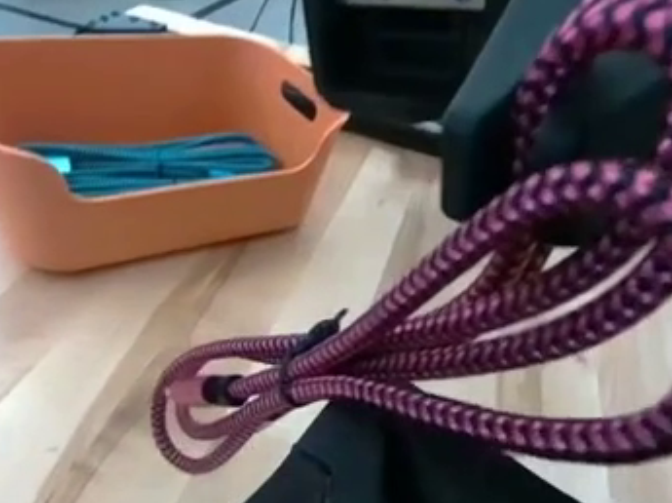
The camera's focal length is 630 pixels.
Prompt: pointing at the looped bend at pixel (x=669, y=197): required horizontal and vertical move
[centimeters]
Response: right 2.0 cm / up 4.4 cm

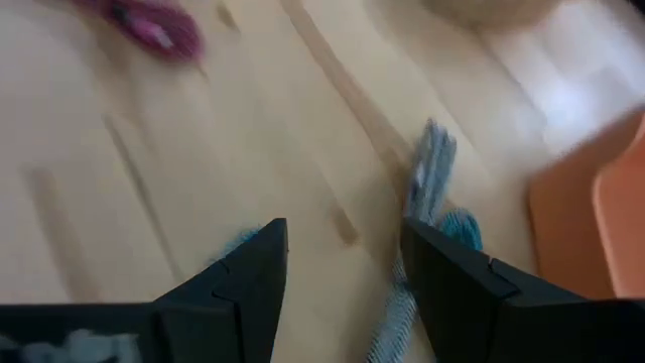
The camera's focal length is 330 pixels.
Prompt: pointing at the orange bin at pixel (x=588, y=191): required horizontal and vertical move
[centimeters]
Response: right 10.3 cm / up 0.3 cm

